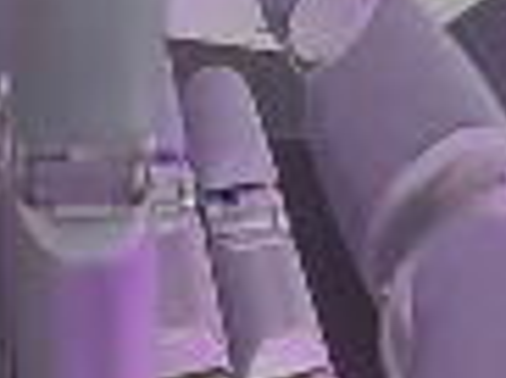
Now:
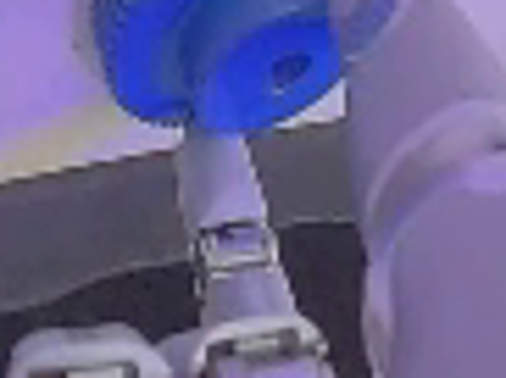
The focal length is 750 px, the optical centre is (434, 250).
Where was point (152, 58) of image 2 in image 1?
out of view
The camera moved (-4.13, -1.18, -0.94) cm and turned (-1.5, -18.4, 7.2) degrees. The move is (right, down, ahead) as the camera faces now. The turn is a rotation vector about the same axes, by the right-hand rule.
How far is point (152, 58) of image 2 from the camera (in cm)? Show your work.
Same point in image 1: out of view, so can't triangulate
Depth: about 12.0 cm
